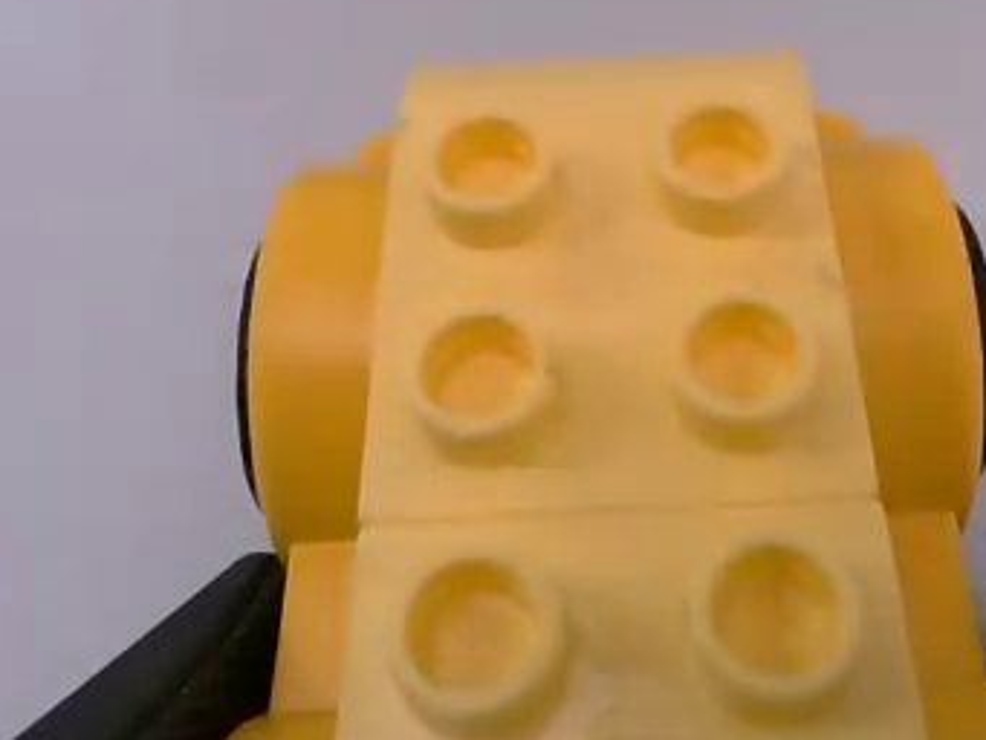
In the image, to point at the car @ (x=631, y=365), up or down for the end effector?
Up.

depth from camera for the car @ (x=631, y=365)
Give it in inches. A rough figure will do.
3 inches.

